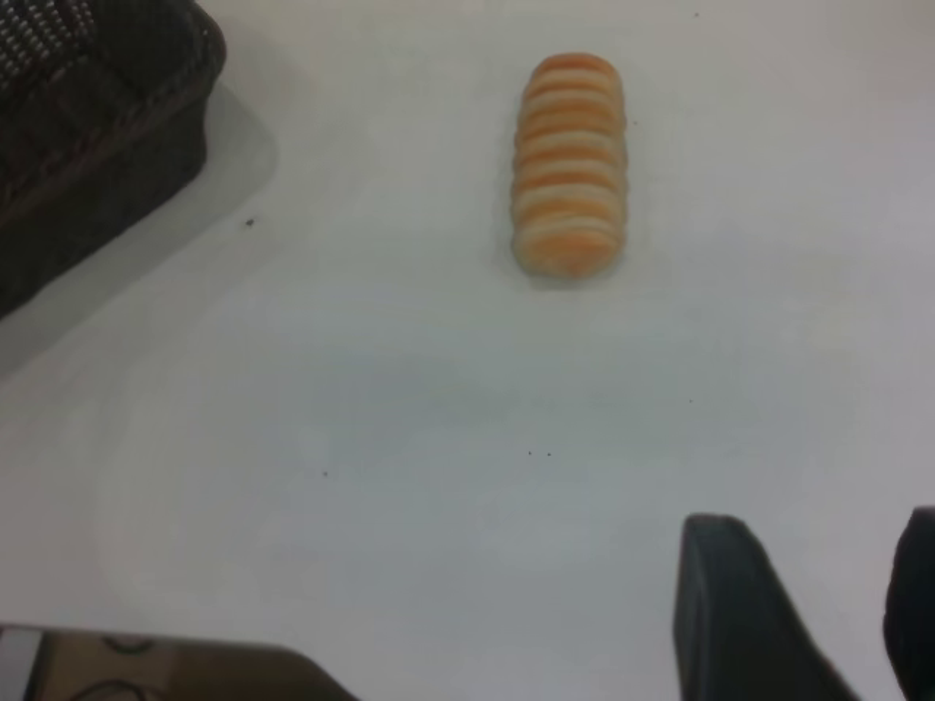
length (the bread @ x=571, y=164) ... 12.8 cm
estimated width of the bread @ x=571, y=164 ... 6.2 cm
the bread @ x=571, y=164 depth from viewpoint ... 47.1 cm
